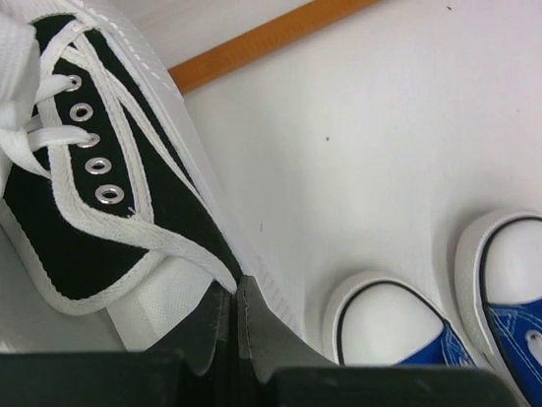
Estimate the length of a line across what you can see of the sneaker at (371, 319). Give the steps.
True span ~ 7.6 cm
Endpoints: (324, 319), (446, 319)
Span in pixels = 446 - 324 = 122 px
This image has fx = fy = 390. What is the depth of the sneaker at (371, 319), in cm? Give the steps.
Depth = focal length * true span / span in pixels = 390 * 7.6 / 122 = 24.3 cm
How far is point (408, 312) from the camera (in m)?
0.238
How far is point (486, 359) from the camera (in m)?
0.260
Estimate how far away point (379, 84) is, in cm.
29.8
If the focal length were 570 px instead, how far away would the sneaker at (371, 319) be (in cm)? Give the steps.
Depth = focal length * true span / span in pixels = 570 * 7.6 / 122 = 35.5 cm
